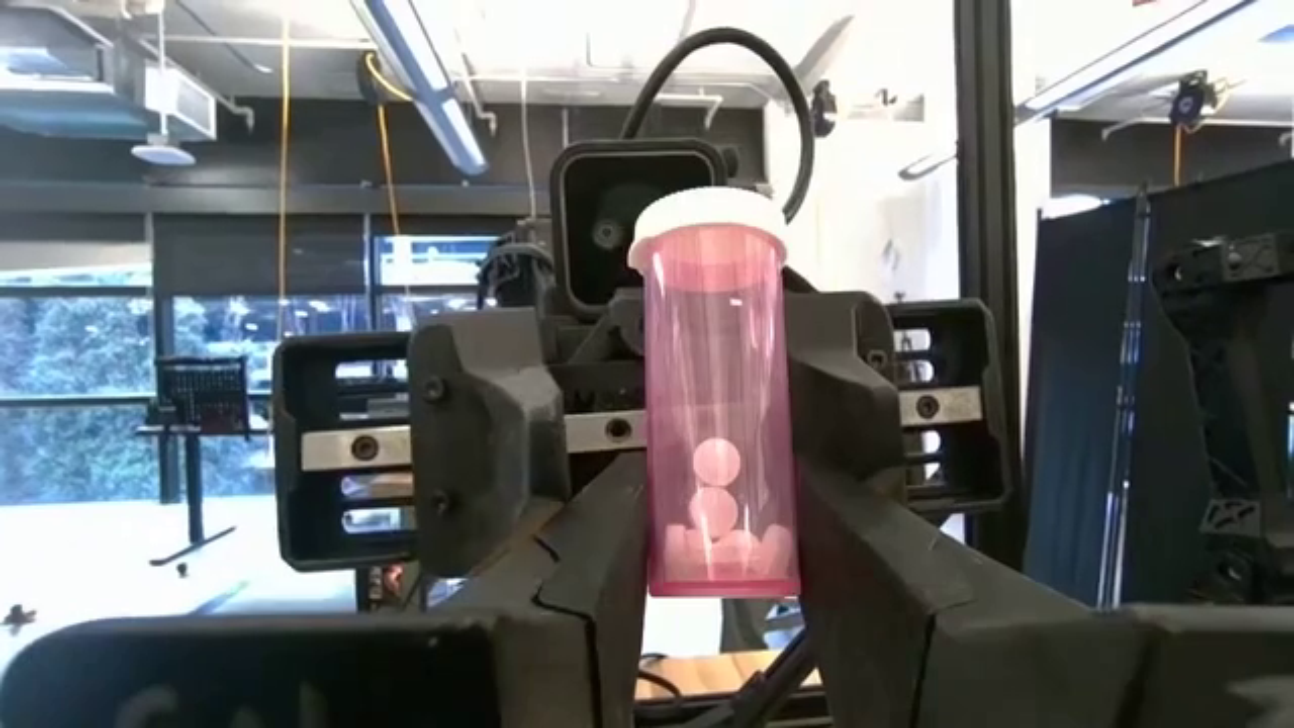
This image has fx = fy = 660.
What is the 3D position of the pink bottle relative to the camera, given as x, y, z in centimetres with axes x forward, y right, z down?
(10.2, 0.9, -1.8)
